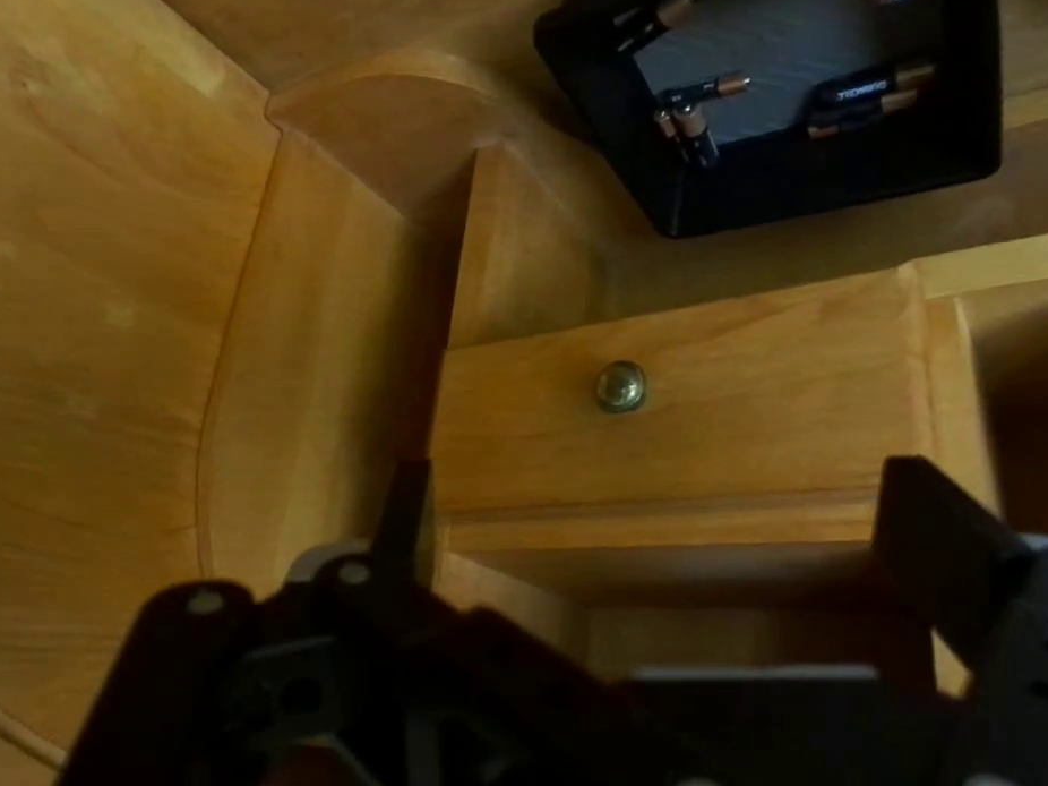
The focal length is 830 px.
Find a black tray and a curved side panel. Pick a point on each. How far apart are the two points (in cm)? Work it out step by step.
Black tray: pixel (827, 180), depth ≈ 43.0 cm
Curved side panel: pixel (2, 310), depth ≈ 33.7 cm
Gap across the image ≈ 37.8 cm
Depth gap = 43.0 - 33.7 = 9.3 cm
Straight-line distance = √(gap across the image² + depth gap²) = √(37.8² + 9.3²) = 38.9 cm
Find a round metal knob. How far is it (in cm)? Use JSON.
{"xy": [619, 385], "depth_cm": 31.3}
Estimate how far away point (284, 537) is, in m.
0.43
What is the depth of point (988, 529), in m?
0.13
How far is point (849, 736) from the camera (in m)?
0.09
